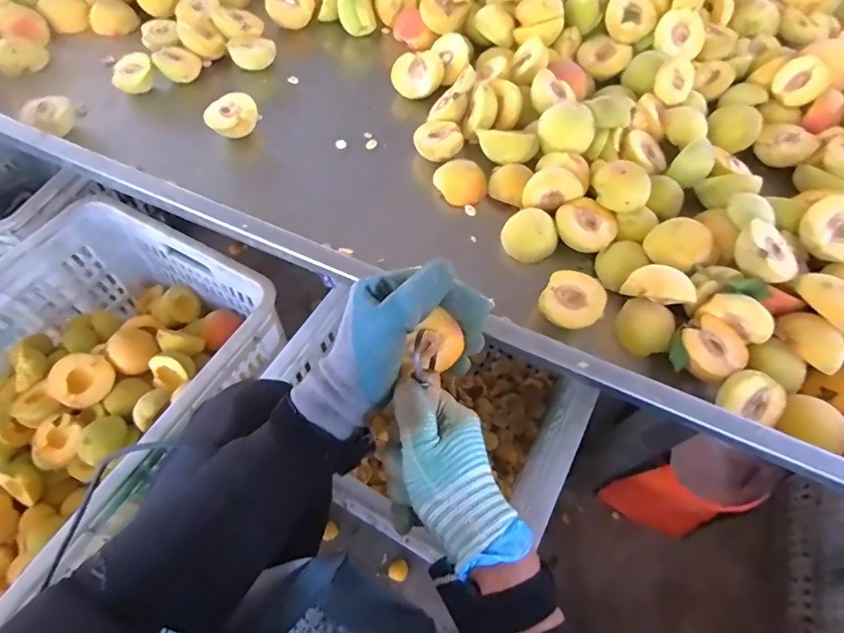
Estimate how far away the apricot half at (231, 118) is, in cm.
56.9
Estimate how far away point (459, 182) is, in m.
0.533
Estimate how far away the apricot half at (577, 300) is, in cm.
45.5
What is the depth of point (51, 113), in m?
0.550
